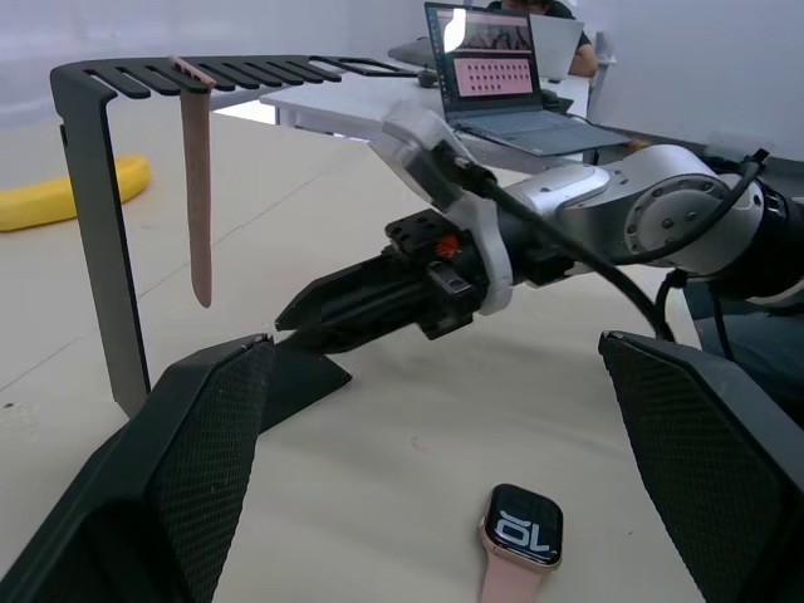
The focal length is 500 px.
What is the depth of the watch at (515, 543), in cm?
22.2
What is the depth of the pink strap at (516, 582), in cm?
20.8
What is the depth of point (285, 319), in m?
0.256
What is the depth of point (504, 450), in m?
0.269
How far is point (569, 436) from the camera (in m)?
0.281
